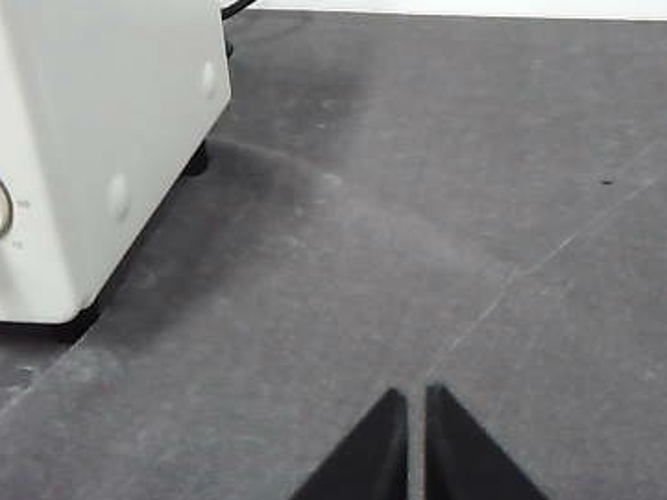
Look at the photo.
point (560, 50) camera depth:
607 millimeters
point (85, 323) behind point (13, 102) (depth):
88 millimeters
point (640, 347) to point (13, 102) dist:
241 millimeters
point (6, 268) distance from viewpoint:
302 millimeters
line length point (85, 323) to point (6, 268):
57 millimeters
